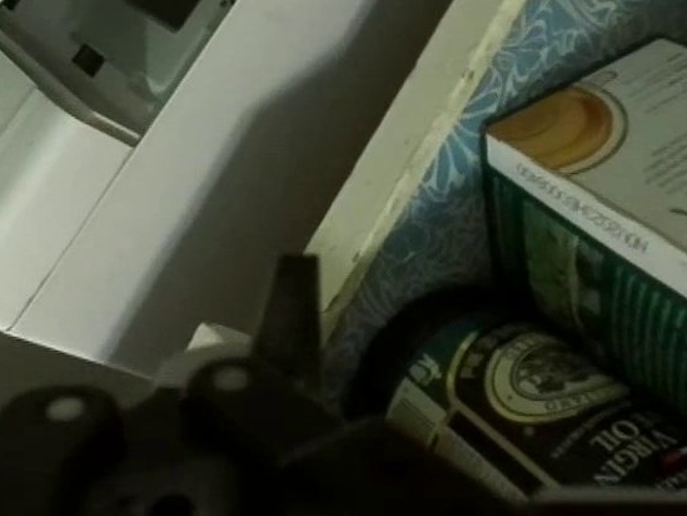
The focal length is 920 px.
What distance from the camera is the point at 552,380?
0.828ft

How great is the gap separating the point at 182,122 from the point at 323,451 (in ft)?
0.815

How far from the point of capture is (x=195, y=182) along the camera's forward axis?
0.343m

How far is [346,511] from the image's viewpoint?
0.089m

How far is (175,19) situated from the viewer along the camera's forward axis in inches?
13.74

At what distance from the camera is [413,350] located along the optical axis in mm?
273

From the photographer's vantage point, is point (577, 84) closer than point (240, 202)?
Yes

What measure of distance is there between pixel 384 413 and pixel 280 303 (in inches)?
5.59

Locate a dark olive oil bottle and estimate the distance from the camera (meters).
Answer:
(548, 401), 0.246 meters

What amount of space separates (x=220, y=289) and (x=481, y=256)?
0.121 meters

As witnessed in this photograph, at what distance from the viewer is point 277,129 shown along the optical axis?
35.4 centimetres

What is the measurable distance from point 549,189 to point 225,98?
13.6cm

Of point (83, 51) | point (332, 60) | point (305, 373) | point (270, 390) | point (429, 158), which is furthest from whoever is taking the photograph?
point (83, 51)

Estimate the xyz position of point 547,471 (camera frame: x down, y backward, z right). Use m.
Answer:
(0.053, -0.231, 0.051)

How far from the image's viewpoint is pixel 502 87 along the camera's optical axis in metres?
0.272

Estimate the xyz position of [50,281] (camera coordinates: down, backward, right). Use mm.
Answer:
(8, -329, -102)

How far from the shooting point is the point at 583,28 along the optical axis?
0.921 ft

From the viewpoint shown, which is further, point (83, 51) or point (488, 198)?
point (83, 51)
